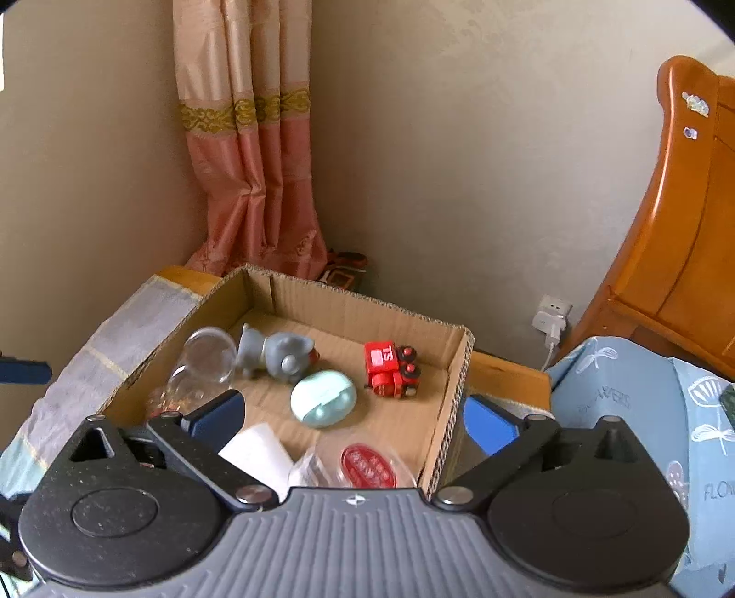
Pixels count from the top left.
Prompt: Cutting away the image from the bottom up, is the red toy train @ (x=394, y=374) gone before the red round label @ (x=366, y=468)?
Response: no

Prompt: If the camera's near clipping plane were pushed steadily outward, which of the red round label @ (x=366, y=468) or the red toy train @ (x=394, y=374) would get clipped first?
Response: the red round label

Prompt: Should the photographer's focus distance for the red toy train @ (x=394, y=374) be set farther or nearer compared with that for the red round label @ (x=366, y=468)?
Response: farther

